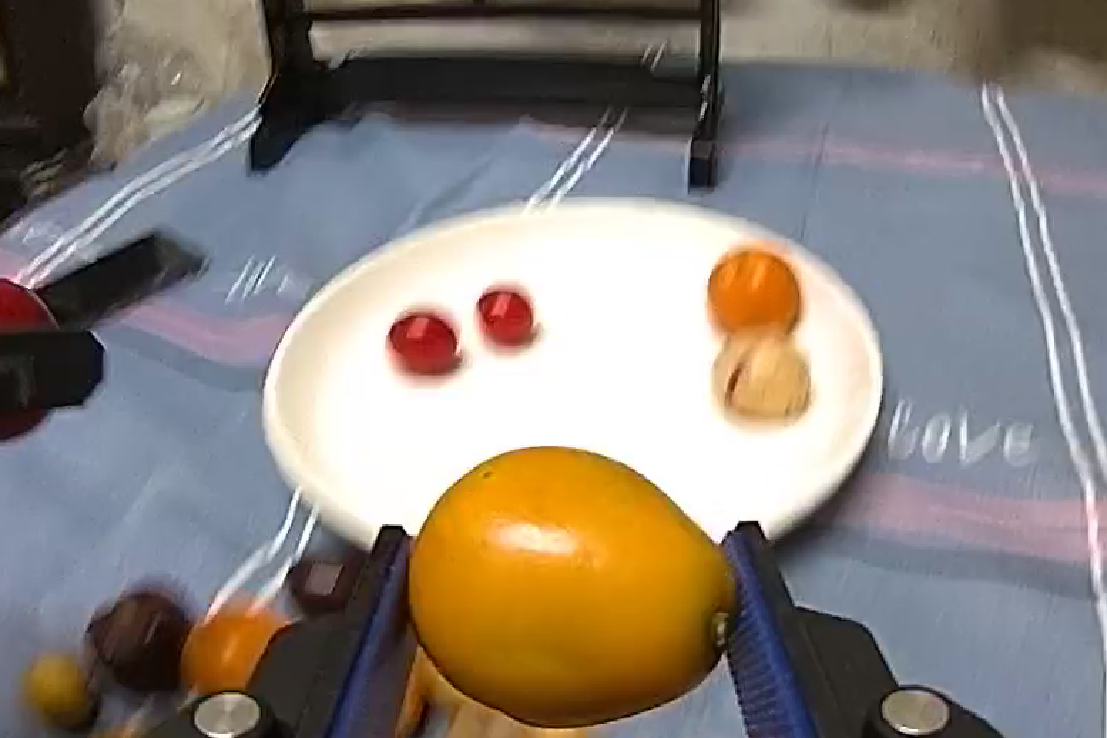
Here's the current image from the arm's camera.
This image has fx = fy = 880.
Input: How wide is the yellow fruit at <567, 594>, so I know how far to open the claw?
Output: Approx. 1.5 inches.
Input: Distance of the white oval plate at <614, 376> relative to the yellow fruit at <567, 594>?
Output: Approx. 11.4 inches.
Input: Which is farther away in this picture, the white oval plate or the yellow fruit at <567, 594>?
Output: The white oval plate.
